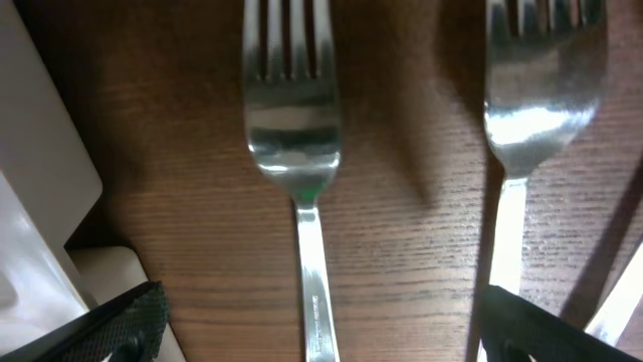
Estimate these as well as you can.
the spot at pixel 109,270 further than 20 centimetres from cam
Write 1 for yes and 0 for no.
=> 0
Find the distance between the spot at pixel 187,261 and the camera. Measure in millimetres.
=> roughly 133 millimetres
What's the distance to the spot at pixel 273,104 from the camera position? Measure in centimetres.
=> roughly 8.9 centimetres
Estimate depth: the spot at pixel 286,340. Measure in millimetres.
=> roughly 147 millimetres
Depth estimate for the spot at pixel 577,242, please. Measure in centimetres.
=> roughly 11.3 centimetres
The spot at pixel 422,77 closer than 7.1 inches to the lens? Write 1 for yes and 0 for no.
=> 1
